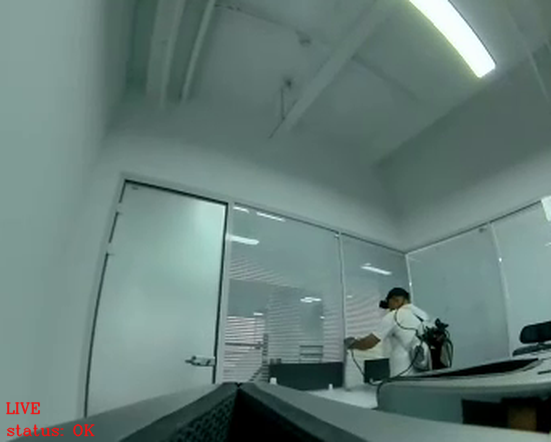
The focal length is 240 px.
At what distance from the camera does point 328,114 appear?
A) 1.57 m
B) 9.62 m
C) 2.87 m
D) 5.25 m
C
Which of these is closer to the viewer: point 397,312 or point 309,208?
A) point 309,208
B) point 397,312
B
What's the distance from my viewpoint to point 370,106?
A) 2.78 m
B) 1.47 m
A
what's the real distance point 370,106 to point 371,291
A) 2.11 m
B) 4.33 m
A
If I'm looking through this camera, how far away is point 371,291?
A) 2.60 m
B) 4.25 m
A
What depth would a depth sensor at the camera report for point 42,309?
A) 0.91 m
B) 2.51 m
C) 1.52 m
A
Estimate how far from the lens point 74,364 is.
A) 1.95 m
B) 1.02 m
B
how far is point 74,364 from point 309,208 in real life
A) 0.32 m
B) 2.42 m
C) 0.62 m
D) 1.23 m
B
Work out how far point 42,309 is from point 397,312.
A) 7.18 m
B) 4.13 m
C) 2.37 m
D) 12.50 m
C
